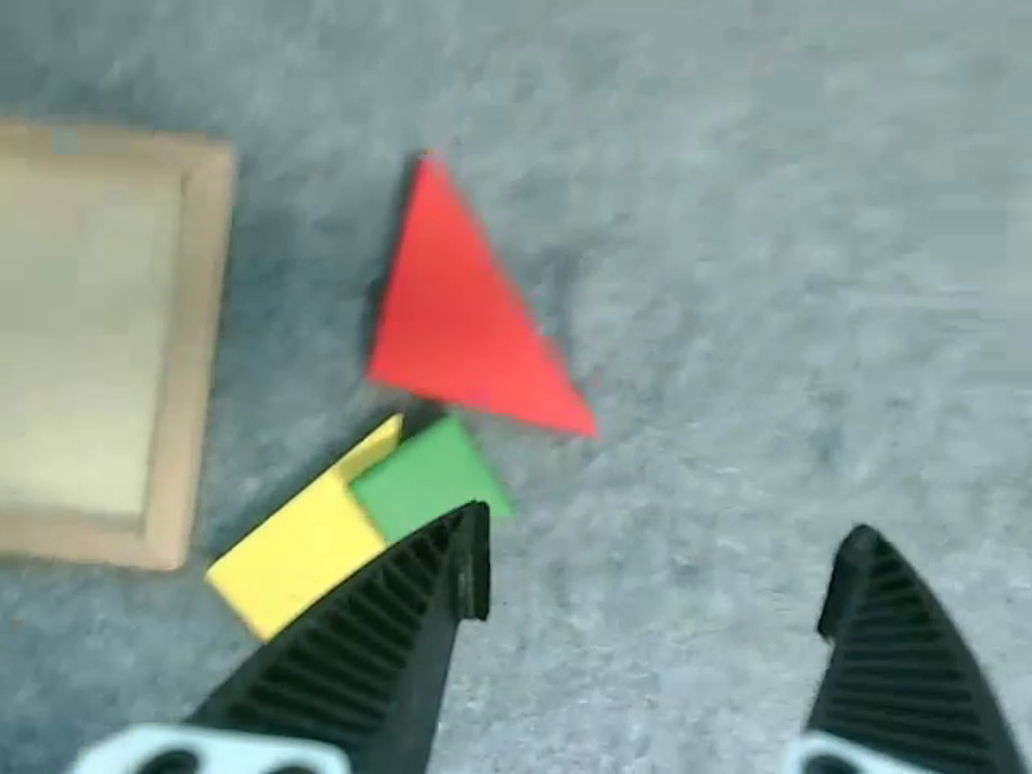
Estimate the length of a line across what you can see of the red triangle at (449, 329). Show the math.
Real size ≈ 5.1 cm
Edges: (370, 378), (518, 289)
Apparent size = √((518 − 370)² + (378 − 289)²) = 173 px
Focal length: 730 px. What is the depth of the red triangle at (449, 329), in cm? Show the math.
Distance = focal length × real size ÷ apparent size = 730 × 5.1 ÷ 173 = 21.5 cm
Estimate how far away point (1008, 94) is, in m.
0.24
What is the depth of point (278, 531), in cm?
20.1
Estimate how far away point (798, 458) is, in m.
0.23
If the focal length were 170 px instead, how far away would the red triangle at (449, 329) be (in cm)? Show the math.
Distance = focal length × real size ÷ apparent size = 170 × 5.1 ÷ 173 = 5.0 cm
